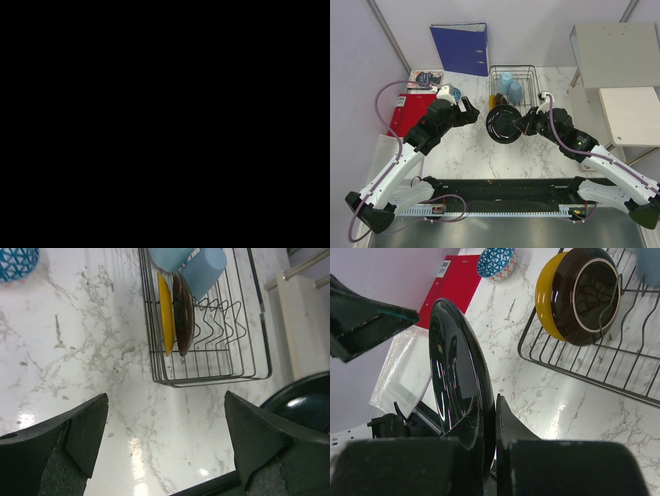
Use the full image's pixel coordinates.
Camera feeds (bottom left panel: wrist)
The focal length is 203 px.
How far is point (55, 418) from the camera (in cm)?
9.7
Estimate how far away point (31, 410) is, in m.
0.324
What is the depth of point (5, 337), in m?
0.324
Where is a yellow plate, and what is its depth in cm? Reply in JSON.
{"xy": [165, 315], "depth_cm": 30.8}
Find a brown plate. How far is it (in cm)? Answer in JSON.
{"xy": [183, 312], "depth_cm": 33.4}
